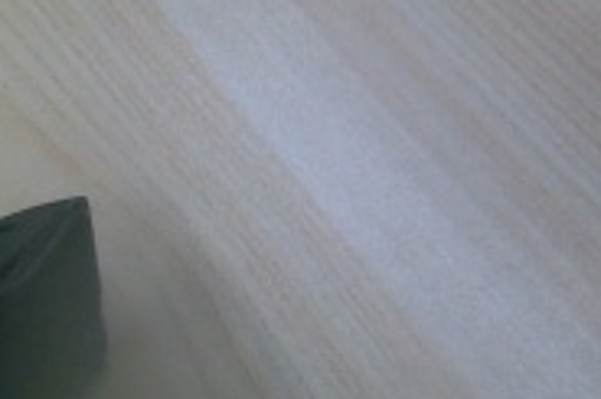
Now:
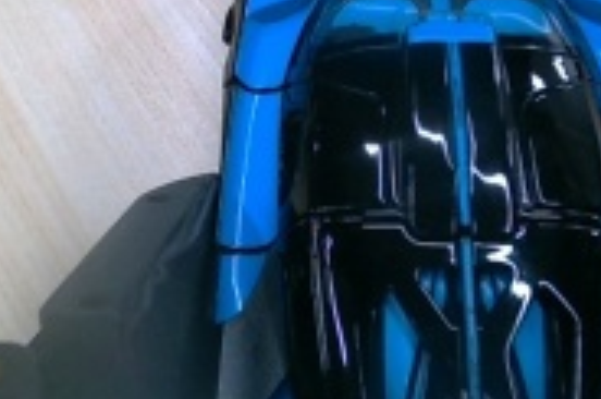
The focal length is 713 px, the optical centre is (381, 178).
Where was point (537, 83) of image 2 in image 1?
out of view
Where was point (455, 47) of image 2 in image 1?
out of view
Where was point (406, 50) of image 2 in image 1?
out of view
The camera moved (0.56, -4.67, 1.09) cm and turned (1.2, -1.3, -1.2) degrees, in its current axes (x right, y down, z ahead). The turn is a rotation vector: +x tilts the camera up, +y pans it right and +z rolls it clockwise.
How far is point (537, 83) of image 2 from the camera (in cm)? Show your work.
Same point in image 1: out of view, so can't triangulate
Depth ≈ 7.9 cm
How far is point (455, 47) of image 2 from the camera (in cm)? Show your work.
Same point in image 1: out of view, so can't triangulate
Depth ≈ 8.0 cm
